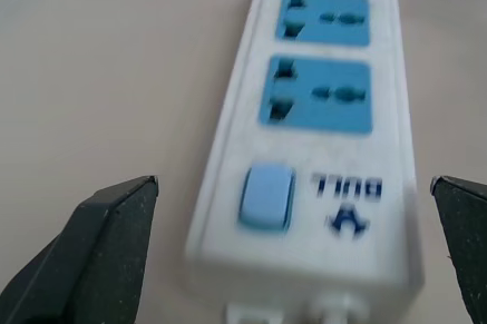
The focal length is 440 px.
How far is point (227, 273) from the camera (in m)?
0.105
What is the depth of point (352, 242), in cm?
10.2
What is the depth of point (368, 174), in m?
0.113
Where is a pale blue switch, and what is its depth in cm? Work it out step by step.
Position in the image: (265, 197)
Edges: (243, 193), (291, 199)
Span in pixels = √((291 − 243)² + (199 − 193)²) = 48 px
Real span ≈ 1.2 cm
Depth = focal length × real span ÷ span in pixels = 440 × 1.2 ÷ 48 = 11.0 cm
